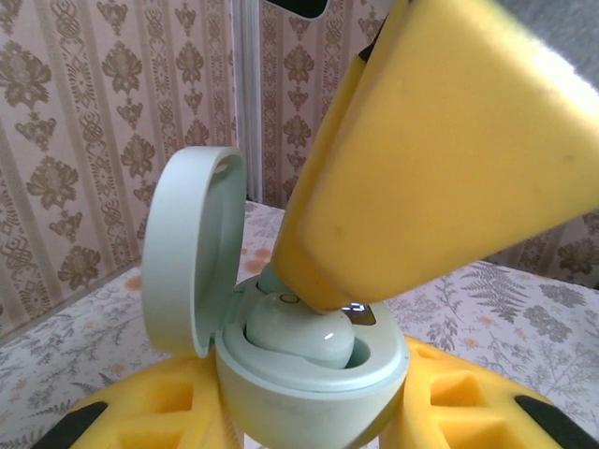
The distance from the open mint charging case at 313,388 to the lid at 190,252 is 29 millimetres.
Pixel 358,36 sits 649 millimetres from the camera.
From the lens, the open mint charging case at 313,388 is about 57 millimetres away.
